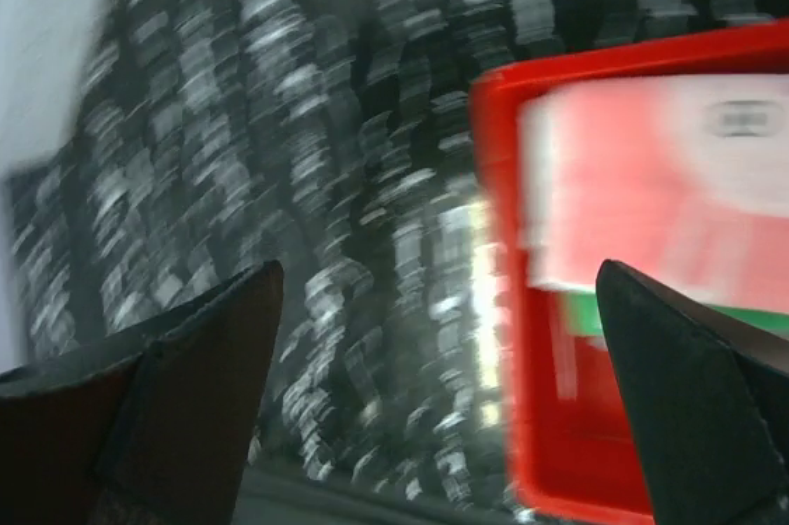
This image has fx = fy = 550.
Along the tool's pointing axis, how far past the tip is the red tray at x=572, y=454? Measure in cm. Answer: Around 3.0 cm.
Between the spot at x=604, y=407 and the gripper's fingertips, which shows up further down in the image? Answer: The spot at x=604, y=407.
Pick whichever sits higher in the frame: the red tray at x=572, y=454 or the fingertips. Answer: The fingertips.
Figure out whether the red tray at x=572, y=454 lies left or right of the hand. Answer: Right.
